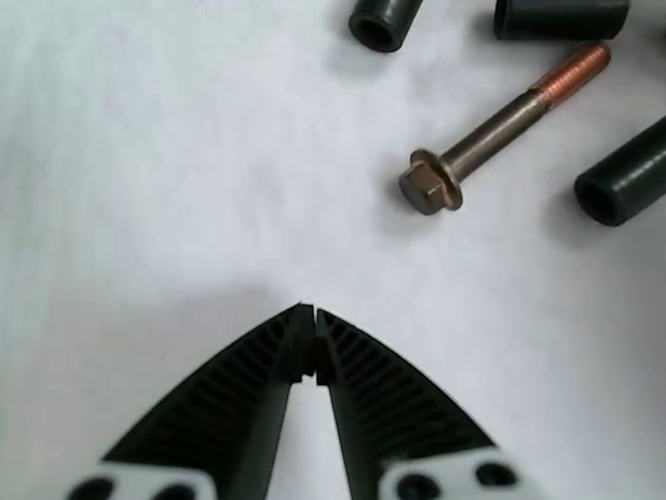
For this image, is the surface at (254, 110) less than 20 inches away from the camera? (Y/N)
Y.

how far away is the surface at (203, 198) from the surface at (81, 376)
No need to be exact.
3 inches.

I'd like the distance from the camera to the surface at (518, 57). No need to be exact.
7 inches.

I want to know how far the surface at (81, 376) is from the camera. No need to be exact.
6 inches.

